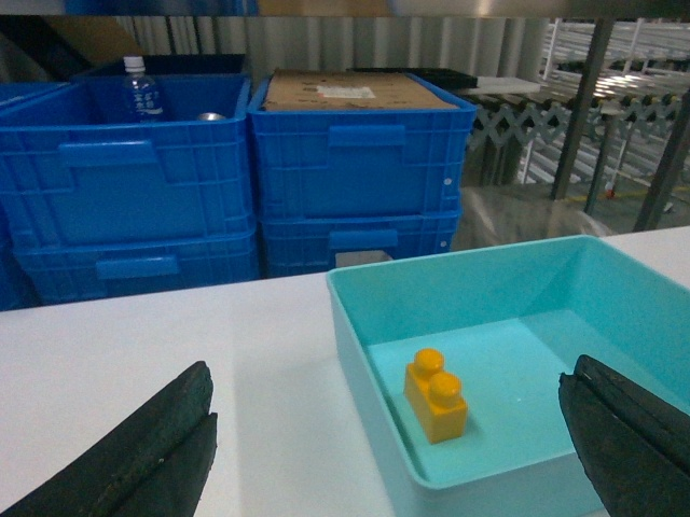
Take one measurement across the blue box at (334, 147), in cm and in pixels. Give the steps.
Real size ≈ 29.7 cm
Opposite edges: (257, 150), (465, 144)
Size in the image = √((465 − 257)² + (150 − 144)²) = 208 px
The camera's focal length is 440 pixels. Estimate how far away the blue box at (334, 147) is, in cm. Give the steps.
Distance = focal length × real size / size in the image = 440 × 29.7 / 208 = 62.8 cm
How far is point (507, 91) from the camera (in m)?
1.733
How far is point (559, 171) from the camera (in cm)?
151.9
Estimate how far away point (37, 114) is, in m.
0.617
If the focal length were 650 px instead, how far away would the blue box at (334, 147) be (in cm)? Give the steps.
Distance = focal length × real size / size in the image = 650 × 29.7 / 208 = 92.8 cm
